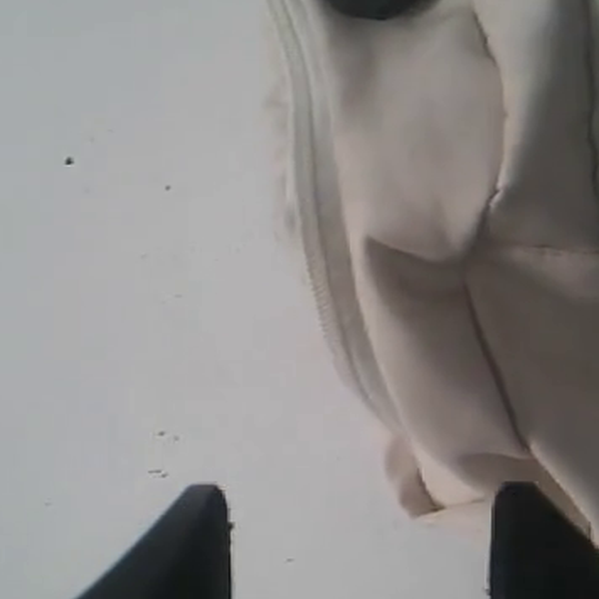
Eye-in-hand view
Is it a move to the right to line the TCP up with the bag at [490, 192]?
Yes
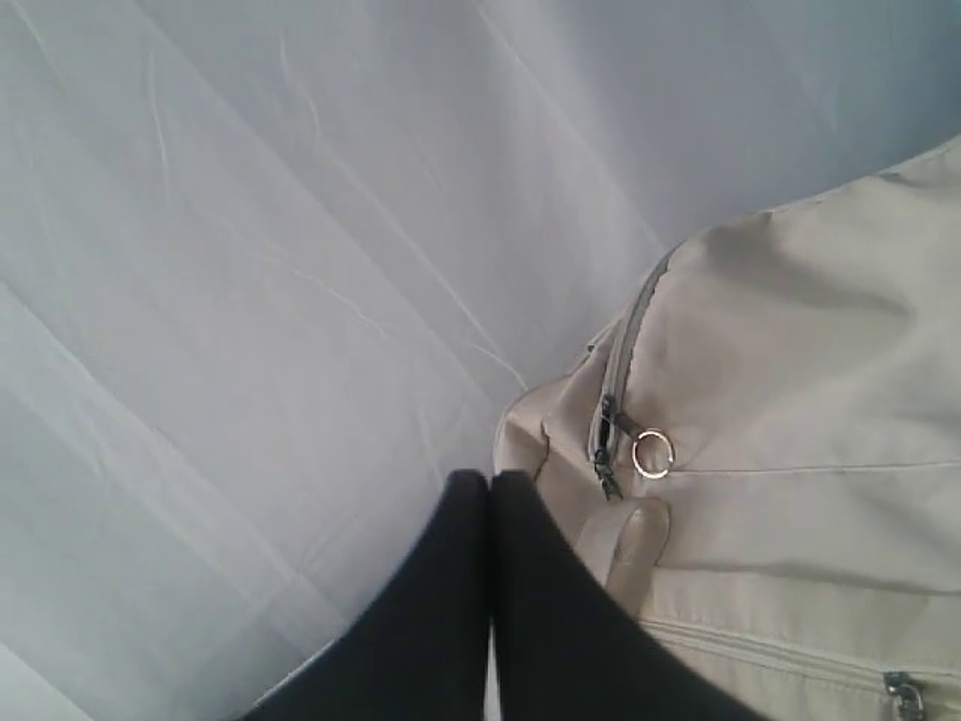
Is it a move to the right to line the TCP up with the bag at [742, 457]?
Yes
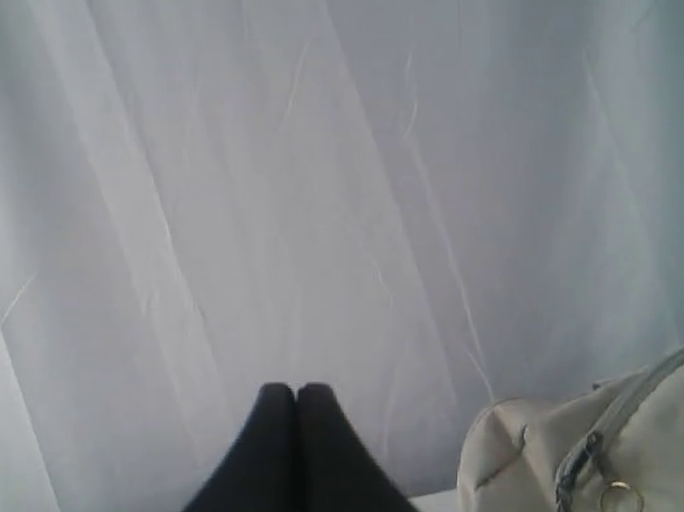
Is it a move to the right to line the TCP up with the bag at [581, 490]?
Yes
